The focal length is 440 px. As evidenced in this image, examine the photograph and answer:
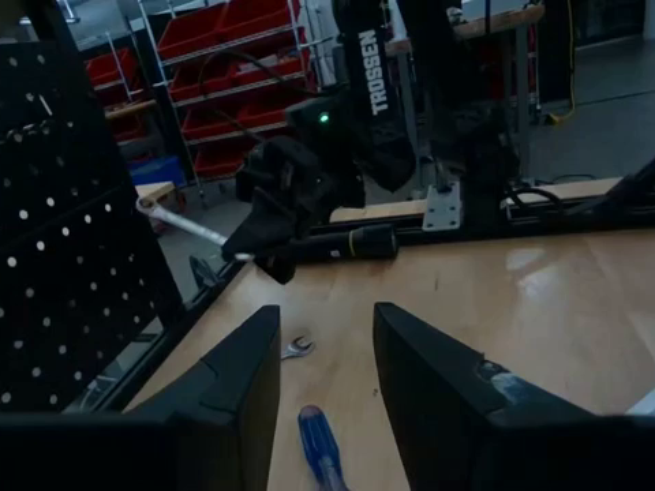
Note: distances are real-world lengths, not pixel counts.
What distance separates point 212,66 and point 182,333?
3.30m

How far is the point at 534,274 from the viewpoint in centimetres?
52.0

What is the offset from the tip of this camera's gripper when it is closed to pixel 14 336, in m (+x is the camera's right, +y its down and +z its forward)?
(-0.270, 0.058, 0.244)

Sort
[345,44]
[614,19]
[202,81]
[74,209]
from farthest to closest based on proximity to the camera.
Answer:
[614,19], [202,81], [345,44], [74,209]

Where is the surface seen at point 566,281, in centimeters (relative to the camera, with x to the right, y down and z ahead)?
(25.7, 3.9, 49.7)

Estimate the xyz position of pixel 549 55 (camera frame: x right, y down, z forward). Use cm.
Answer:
(176.2, -152.4, 368.7)

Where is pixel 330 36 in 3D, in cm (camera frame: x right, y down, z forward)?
(1.9, -162.9, 344.5)

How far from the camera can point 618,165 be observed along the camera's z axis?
107.12 inches

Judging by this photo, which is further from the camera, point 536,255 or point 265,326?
point 536,255

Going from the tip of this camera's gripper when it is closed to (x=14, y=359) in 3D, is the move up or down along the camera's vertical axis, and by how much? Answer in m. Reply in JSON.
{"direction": "down", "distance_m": 0.078}

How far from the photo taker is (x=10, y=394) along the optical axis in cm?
34.5

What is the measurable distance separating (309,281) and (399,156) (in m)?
0.20

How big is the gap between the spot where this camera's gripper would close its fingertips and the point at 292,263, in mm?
444

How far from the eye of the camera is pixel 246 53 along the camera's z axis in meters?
3.29

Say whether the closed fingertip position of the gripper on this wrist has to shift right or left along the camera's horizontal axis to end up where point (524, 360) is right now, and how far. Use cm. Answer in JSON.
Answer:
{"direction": "right", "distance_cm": 17.2}

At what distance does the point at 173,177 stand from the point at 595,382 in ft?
11.34

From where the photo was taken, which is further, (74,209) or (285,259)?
(285,259)

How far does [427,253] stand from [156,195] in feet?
3.33

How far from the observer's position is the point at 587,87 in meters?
4.38

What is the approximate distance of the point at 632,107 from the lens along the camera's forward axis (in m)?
3.75

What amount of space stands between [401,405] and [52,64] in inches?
19.10

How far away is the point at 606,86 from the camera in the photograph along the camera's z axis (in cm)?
427.4

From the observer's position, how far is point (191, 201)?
12.416 feet

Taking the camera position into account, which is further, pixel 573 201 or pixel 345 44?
pixel 573 201

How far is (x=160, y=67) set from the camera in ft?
11.34

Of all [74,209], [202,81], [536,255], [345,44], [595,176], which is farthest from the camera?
[202,81]

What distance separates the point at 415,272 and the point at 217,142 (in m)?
3.35
